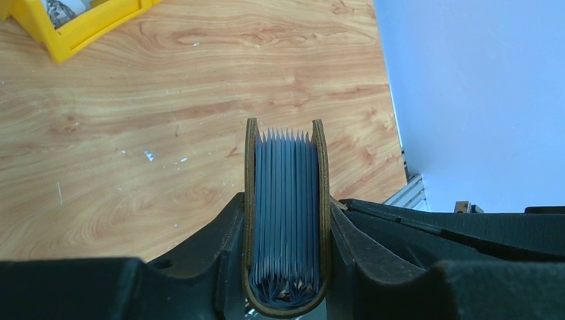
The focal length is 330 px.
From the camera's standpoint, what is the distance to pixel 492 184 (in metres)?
0.781

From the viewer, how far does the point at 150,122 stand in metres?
0.378

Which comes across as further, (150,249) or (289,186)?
(150,249)

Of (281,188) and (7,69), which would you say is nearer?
(281,188)

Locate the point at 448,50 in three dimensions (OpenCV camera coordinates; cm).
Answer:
(39.8, -26.2, 77.0)

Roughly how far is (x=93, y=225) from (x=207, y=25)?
0.284 meters

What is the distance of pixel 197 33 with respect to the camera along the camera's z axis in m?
0.429

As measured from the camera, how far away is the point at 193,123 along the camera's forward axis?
0.416 m

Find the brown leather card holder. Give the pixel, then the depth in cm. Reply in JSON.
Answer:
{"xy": [285, 181], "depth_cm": 11.9}

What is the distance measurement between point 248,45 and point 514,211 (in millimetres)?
728

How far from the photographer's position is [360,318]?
0.203ft

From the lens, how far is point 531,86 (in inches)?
26.67

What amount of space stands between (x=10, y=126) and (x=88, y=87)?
75mm

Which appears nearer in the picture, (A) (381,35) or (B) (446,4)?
(B) (446,4)

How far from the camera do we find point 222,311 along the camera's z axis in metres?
0.071

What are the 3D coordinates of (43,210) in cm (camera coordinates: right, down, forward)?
(-21.8, 4.7, 30.2)

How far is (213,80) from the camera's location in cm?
44.2

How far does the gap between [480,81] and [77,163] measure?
80.3 cm
